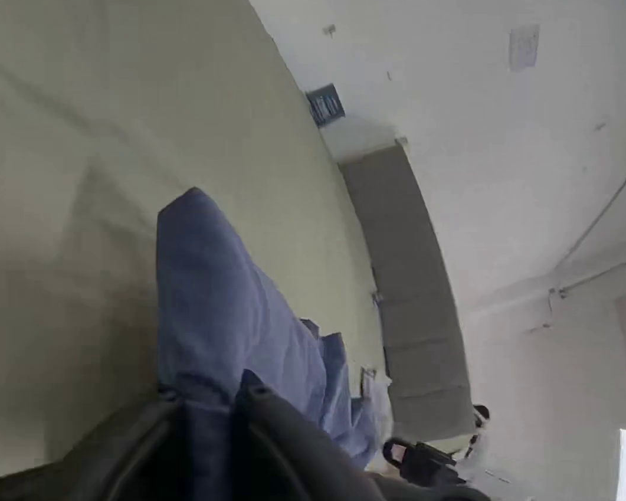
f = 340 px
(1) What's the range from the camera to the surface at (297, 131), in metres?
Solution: 0.685
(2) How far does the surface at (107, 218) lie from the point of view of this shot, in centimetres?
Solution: 12.4
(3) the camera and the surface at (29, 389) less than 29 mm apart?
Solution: no
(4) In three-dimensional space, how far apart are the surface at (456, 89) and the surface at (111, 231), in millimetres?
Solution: 1485
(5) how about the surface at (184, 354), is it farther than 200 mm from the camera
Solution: no
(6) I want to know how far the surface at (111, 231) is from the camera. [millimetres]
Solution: 125
